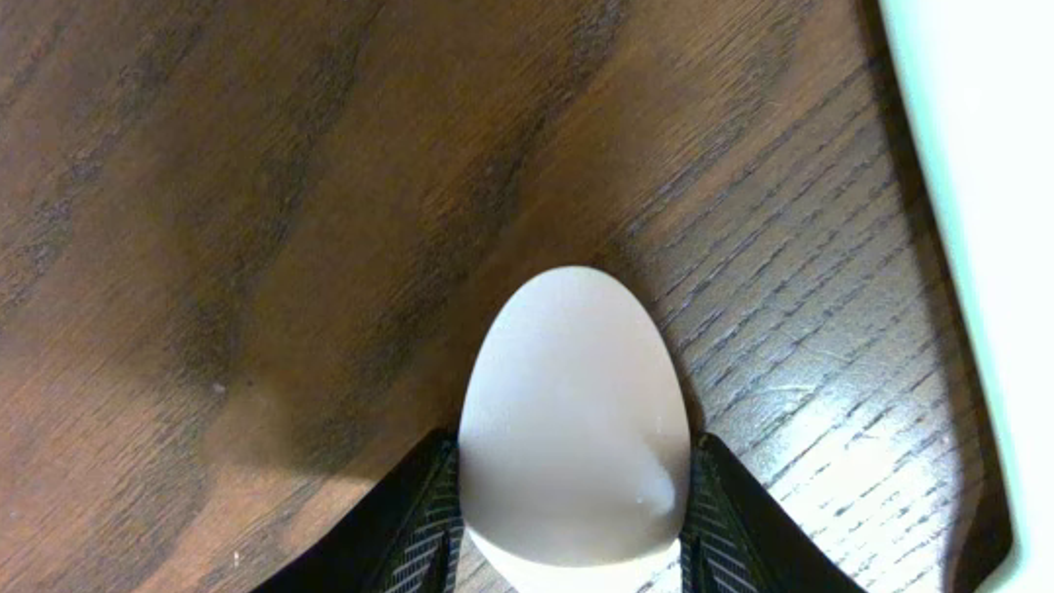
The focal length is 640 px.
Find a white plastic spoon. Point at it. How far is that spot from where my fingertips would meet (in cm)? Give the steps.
Where the fingertips would meet: at (565, 482), depth ≈ 9.5 cm
White plastic spoon: at (575, 431), depth ≈ 8.7 cm
Ahead = object depth − fingertip depth = 8.7 − 9.5 = -0.8 cm
Right of the fingertips ≈ 0.1 cm
Down from the fingertips ≈ -1.0 cm
Distance = √(ahead² + right² + down²) = √((-0.8)² + 0.1² + (-1.0)²) = 1.3 cm
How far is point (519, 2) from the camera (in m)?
0.079
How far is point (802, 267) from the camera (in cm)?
8.7
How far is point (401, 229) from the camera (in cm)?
8.7
